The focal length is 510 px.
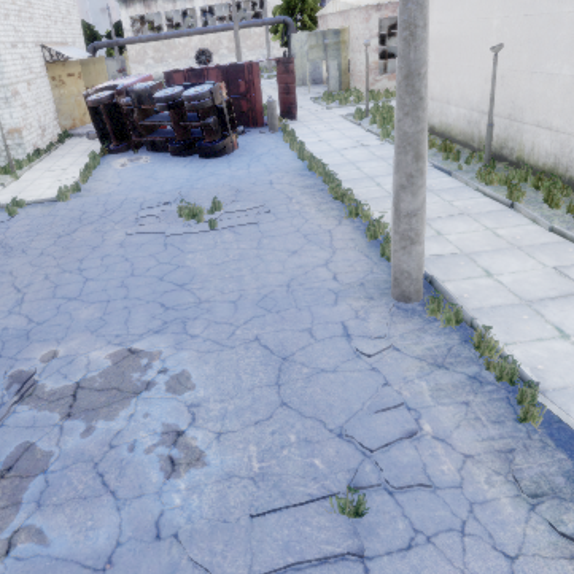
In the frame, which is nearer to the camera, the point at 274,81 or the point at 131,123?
the point at 131,123

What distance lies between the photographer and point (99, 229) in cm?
1332

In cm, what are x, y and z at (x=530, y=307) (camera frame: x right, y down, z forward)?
(367, 28, 858)

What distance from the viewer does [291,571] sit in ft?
15.7

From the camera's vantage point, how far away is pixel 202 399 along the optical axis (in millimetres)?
6874

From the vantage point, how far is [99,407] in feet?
22.3

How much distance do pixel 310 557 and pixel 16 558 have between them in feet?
9.37

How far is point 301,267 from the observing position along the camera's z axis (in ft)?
34.0

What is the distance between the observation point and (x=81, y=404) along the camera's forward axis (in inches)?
270

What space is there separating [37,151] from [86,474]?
2220 centimetres

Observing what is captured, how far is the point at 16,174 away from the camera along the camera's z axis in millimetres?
19552

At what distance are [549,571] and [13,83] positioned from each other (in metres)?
25.5

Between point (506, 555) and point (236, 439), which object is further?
point (236, 439)

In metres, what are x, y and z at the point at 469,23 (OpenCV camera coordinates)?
(5.54, -8.24, 16.27)

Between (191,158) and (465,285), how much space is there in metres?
14.1

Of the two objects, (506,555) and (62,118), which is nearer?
(506,555)

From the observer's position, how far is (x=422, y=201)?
26.8ft

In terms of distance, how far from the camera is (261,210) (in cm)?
1359

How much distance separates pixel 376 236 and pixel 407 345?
3.96 m

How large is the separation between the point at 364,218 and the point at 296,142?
29.9ft

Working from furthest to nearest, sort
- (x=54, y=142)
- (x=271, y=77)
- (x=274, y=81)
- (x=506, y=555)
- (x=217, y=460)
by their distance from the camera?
(x=271, y=77) > (x=274, y=81) > (x=54, y=142) > (x=217, y=460) > (x=506, y=555)

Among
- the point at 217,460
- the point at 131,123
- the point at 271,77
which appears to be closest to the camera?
the point at 217,460

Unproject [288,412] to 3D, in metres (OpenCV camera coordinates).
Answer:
(-0.03, 1.56, 6.61)
